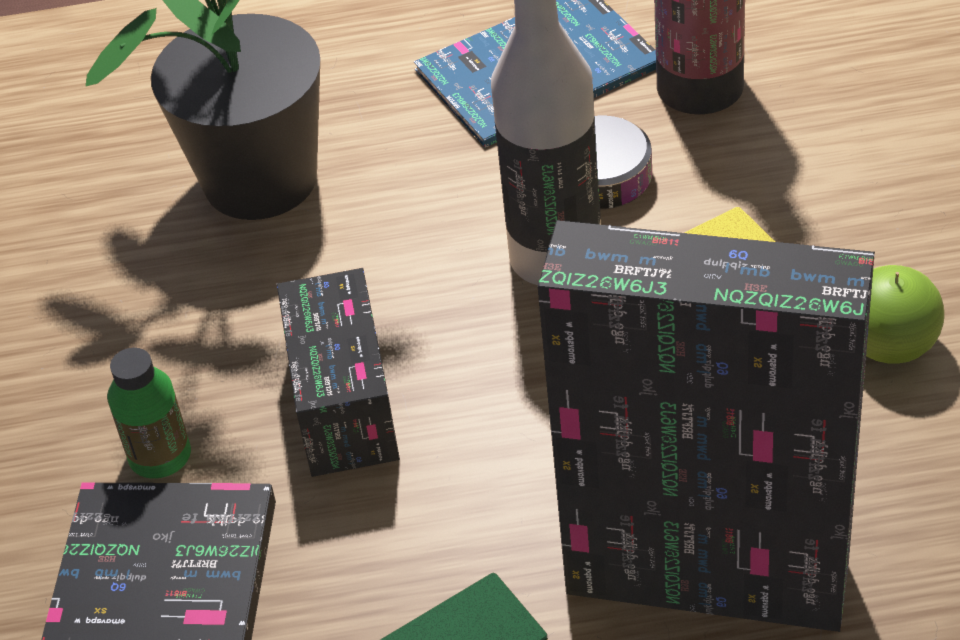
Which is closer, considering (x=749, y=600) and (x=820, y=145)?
(x=749, y=600)

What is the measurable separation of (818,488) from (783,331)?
0.476ft

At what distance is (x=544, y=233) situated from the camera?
1581 millimetres

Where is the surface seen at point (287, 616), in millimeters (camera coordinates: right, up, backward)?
(-136, -209, -1432)

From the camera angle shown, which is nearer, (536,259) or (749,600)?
(749,600)

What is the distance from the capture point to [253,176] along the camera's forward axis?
5.440 ft

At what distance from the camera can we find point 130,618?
4.644ft

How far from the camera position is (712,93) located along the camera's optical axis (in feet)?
5.683

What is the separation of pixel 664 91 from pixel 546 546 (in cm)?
48.1

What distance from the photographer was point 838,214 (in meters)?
1.653

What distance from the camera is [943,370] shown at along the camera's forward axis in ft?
5.029

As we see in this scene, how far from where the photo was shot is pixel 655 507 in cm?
132.6

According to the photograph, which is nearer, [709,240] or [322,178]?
[709,240]

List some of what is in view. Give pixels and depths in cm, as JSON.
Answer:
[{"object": "box", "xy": [705, 418], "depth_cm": 124.8}]

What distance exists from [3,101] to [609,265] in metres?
0.834

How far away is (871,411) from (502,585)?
322 mm

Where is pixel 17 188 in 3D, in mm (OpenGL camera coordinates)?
(-401, 114, -1759)

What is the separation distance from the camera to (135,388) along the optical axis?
1.465 meters
